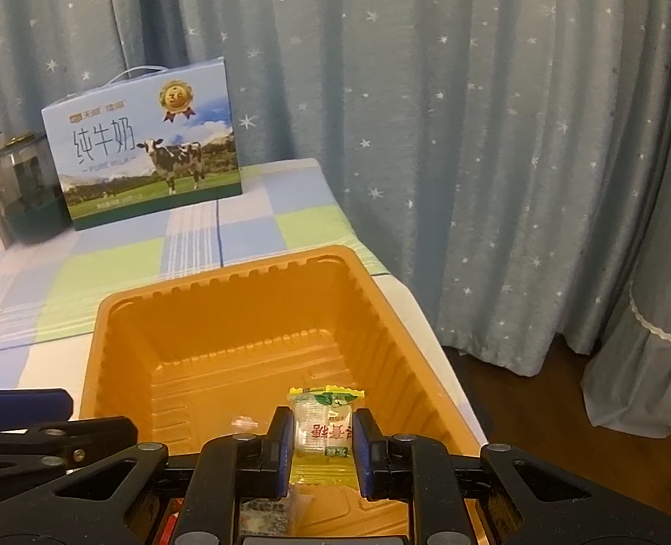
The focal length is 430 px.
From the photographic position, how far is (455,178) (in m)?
0.992

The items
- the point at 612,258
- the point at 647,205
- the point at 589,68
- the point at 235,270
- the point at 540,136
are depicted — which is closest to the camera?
the point at 235,270

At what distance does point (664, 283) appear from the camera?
0.849 metres

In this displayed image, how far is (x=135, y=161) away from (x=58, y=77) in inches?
14.64

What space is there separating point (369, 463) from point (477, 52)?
36.99 inches

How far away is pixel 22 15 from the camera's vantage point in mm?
561

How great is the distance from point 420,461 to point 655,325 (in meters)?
1.161

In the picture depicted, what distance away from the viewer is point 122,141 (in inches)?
21.16

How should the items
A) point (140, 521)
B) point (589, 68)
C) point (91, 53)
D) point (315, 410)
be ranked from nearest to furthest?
point (140, 521) < point (315, 410) < point (91, 53) < point (589, 68)

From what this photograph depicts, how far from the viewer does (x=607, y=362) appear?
1.083 metres

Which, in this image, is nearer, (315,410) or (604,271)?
(315,410)

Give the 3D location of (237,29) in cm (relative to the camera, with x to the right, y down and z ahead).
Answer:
(-16.9, -44.0, 67.0)

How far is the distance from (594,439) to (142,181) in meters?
1.319

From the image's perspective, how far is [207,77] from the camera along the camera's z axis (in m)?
0.527

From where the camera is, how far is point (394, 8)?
0.688 meters

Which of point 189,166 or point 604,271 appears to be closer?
point 189,166

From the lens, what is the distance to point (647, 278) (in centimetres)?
92.7

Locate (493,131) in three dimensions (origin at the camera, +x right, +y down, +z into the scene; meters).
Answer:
(0.370, -0.338, 0.933)

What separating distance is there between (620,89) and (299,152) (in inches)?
32.52

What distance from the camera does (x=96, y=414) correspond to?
8.73 inches

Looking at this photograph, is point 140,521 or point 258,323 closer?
point 140,521

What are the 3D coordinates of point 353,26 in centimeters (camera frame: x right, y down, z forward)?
(3.5, -45.6, 70.3)

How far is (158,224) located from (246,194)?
0.138 meters
